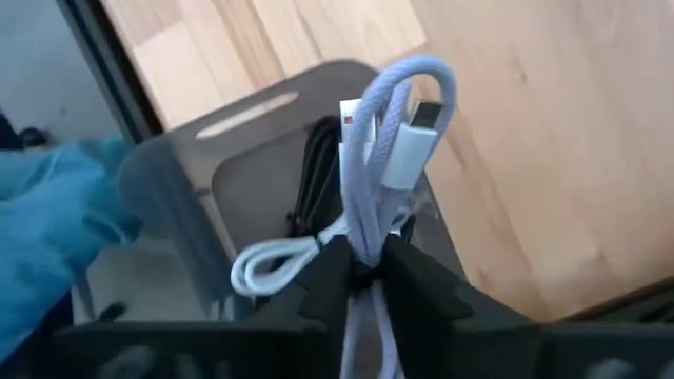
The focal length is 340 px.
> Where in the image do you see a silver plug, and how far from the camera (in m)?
(413, 142), 0.083 m
